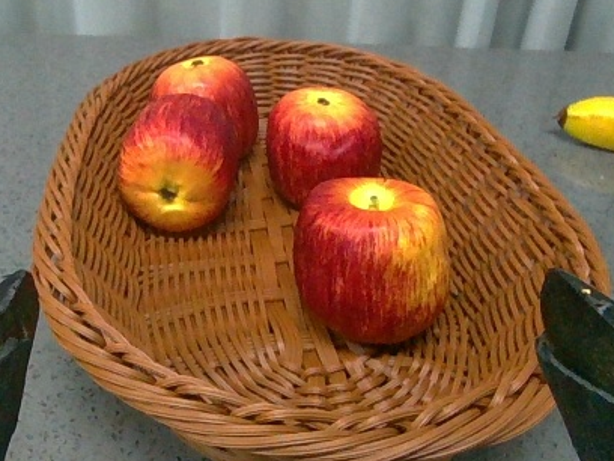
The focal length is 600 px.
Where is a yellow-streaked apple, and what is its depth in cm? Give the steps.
Pixel: (181, 148)
Opposite edges: (179, 94), (179, 231)
Apparent size = 231 - 94 = 137 px
Real size ≈ 7.5 cm
Depth = focal length · real size / apparent size = 600 · 7.5 / 137 = 32.8 cm
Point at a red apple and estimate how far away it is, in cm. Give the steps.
Pixel: (370, 264)
Opposite edges: (371, 178), (371, 342)
Apparent size = 342 - 178 = 164 px
Real size ≈ 7.1 cm
Depth = focal length · real size / apparent size = 600 · 7.1 / 164 = 26.0 cm
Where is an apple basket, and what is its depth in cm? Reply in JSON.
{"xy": [190, 326], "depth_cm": 27.7}
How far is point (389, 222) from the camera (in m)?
0.240
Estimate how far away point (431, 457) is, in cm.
16.6
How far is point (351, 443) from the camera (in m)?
0.166
